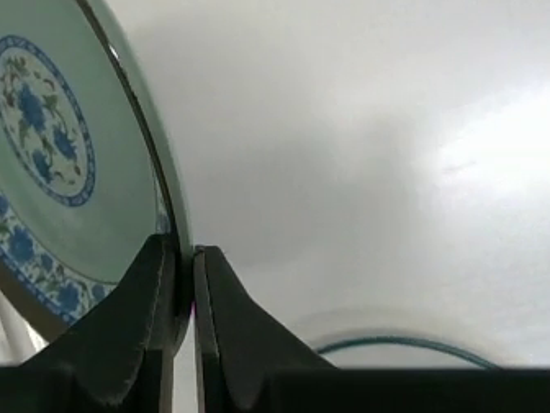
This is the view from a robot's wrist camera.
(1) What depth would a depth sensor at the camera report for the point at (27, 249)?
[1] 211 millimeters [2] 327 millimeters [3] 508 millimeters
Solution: 1
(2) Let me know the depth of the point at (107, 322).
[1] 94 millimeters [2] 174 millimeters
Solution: 1
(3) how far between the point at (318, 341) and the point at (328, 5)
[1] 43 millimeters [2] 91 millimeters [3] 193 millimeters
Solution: 3
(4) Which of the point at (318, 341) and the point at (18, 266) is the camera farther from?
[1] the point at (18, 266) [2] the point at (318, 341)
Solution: 2
